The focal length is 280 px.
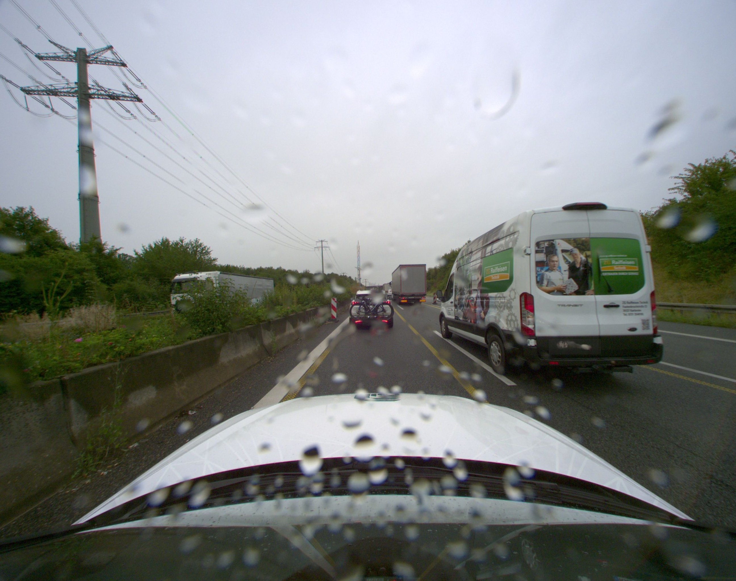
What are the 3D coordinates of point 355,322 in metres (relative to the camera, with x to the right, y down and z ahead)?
(-0.66, 1.23, 10.04)

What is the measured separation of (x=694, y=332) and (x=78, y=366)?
14.3m

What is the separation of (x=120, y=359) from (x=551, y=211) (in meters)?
5.65

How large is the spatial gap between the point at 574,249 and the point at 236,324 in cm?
567

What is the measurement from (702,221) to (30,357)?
1159 inches

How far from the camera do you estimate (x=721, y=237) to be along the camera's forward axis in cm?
1631

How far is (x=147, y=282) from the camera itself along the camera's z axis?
1229 inches

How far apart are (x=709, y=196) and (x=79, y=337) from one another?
30.7 meters

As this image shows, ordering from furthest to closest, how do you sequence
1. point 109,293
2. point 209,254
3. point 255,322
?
point 209,254 > point 109,293 > point 255,322

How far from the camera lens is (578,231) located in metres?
3.82

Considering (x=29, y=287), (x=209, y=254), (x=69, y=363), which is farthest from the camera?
(x=209, y=254)

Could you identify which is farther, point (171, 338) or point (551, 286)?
point (171, 338)

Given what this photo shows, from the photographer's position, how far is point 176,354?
3.71 m

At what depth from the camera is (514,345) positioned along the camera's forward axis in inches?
171

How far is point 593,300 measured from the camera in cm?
373

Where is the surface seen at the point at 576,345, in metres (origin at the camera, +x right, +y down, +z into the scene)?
(2.69, 0.75, 3.64)

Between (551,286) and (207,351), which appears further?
(207,351)

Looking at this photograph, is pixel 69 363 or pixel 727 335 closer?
pixel 69 363

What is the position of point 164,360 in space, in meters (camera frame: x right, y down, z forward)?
(-2.65, 0.89, 3.49)

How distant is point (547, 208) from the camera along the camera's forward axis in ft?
12.9

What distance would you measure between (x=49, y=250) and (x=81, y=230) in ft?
194

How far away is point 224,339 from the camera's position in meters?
4.92

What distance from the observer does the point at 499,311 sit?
4810mm
